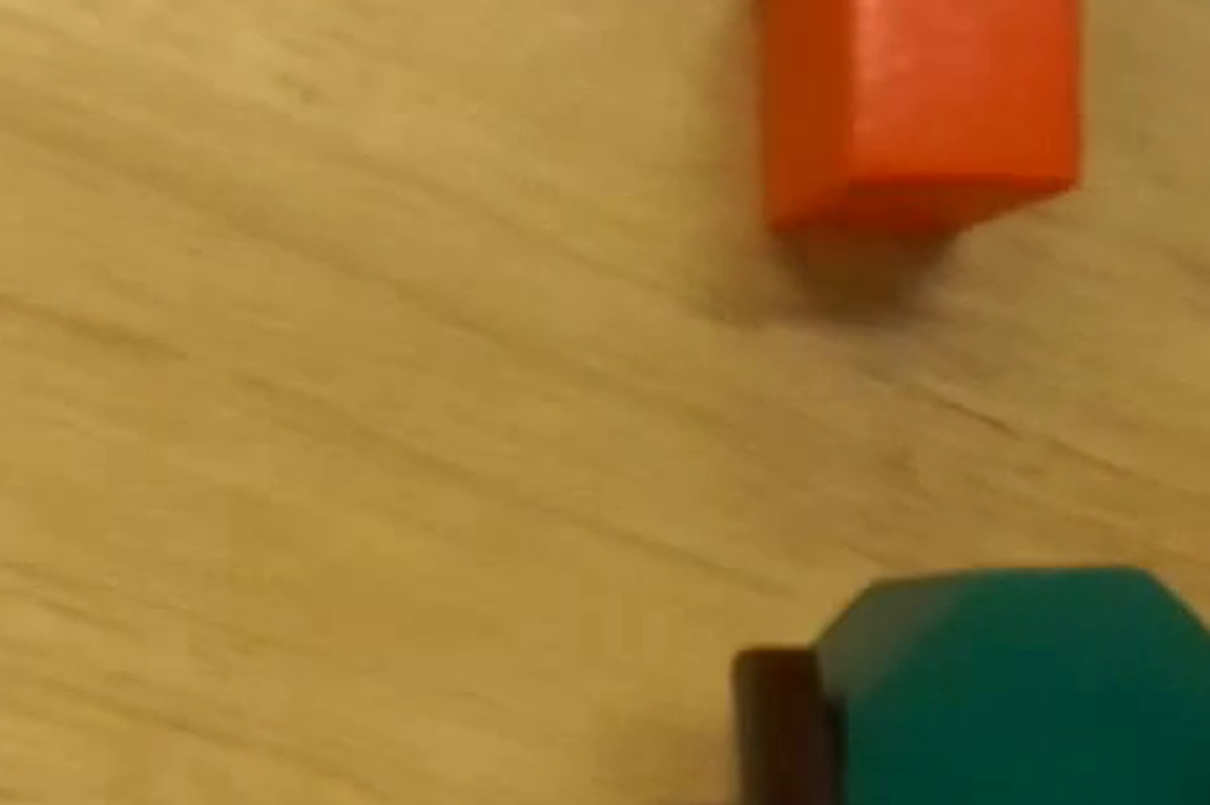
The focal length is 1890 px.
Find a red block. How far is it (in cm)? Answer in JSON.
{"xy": [919, 9], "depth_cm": 20.7}
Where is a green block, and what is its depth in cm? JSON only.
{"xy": [1046, 697], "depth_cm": 15.6}
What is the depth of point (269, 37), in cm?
22.1
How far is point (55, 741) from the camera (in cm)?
21.6
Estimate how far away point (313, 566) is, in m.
0.224
